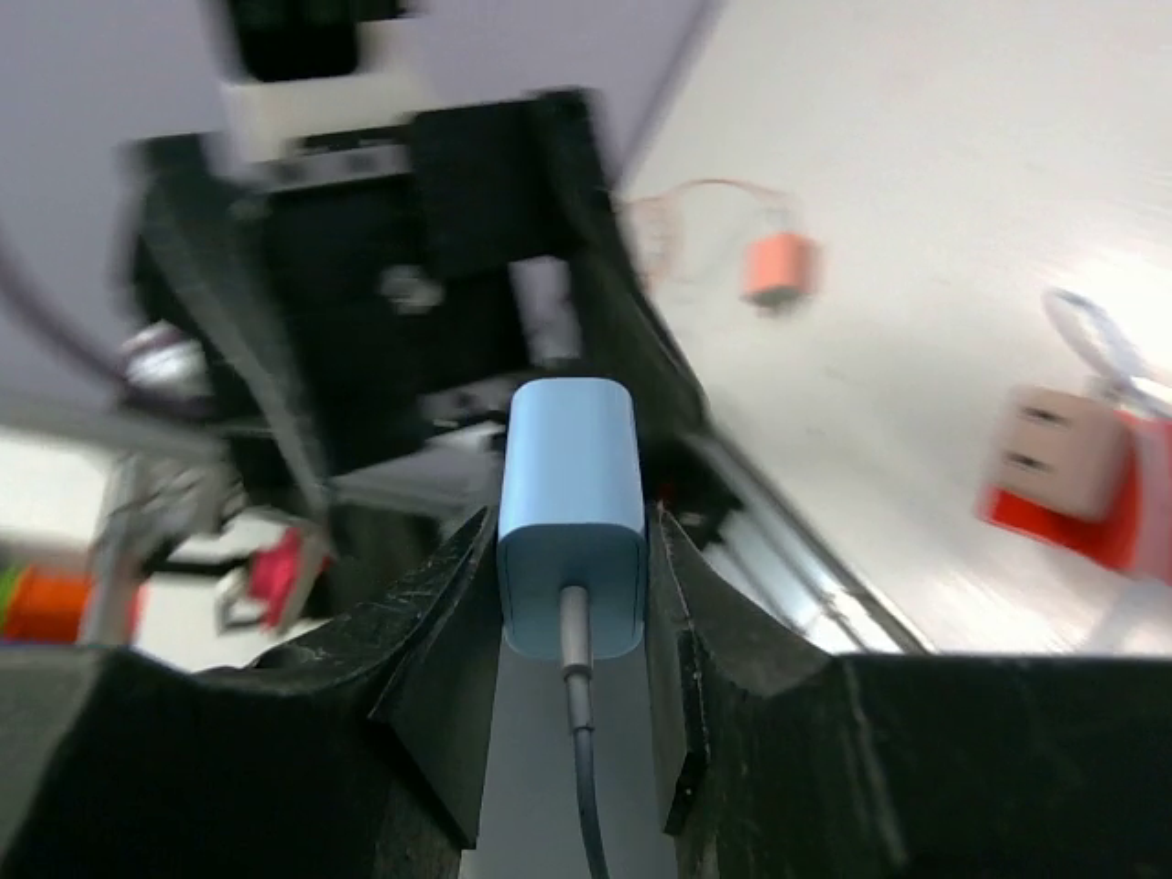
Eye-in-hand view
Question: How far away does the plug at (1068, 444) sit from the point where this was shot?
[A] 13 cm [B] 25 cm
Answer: [B] 25 cm

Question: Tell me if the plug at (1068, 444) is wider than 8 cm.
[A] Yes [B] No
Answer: [B] No

